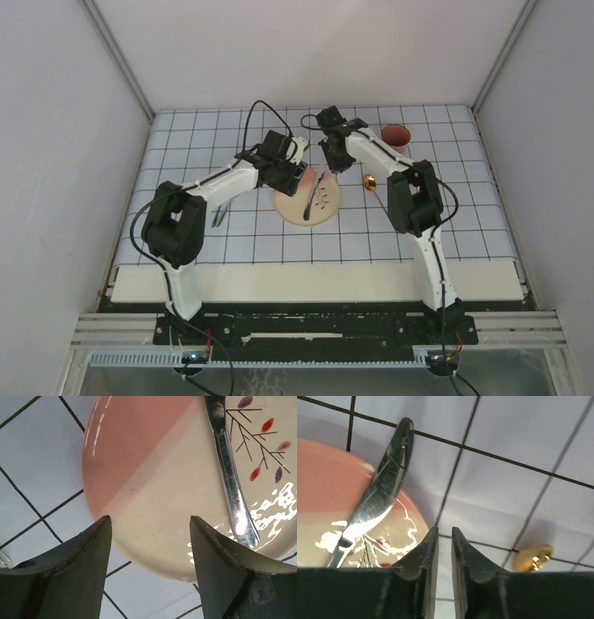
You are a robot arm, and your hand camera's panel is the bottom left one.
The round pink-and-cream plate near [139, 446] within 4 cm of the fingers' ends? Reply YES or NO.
NO
